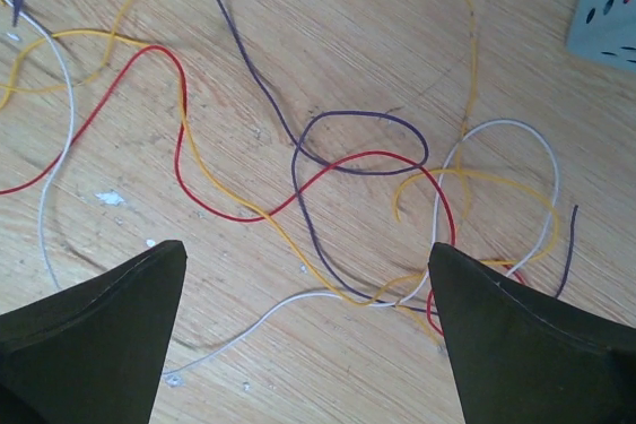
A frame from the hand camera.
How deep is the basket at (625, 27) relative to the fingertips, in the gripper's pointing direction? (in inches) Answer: 4.0 inches.
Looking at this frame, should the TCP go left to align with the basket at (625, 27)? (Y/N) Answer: N.
